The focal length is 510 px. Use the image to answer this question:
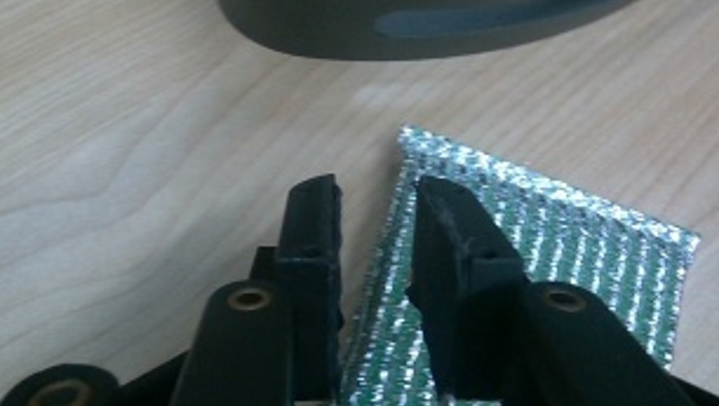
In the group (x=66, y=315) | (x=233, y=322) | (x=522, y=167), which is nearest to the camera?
(x=233, y=322)

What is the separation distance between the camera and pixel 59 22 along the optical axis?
6.04 inches

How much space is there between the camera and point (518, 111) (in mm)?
172

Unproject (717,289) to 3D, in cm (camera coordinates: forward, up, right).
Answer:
(16.7, -2.7, 11.3)

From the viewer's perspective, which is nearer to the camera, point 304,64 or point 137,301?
point 137,301

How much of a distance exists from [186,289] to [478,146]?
0.099m

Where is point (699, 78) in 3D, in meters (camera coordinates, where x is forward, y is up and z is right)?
(0.188, 0.044, 0.121)

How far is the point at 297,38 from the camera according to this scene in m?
0.155

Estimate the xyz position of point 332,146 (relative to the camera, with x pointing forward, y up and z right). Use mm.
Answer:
(158, 17, -9)

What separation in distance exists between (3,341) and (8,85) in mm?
75

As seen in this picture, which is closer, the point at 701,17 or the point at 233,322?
the point at 233,322

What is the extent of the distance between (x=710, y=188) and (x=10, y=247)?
0.218 meters

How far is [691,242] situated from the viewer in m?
0.152

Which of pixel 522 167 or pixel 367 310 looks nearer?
pixel 367 310

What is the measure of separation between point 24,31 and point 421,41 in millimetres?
123

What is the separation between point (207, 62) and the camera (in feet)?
0.519

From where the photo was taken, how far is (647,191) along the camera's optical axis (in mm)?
172

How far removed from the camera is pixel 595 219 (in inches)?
5.99

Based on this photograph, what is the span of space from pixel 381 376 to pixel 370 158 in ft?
0.213

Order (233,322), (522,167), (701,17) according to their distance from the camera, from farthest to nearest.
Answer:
(701,17)
(522,167)
(233,322)

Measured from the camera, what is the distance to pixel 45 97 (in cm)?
14.7

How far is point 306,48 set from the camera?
0.160 metres

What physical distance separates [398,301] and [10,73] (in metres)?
0.133
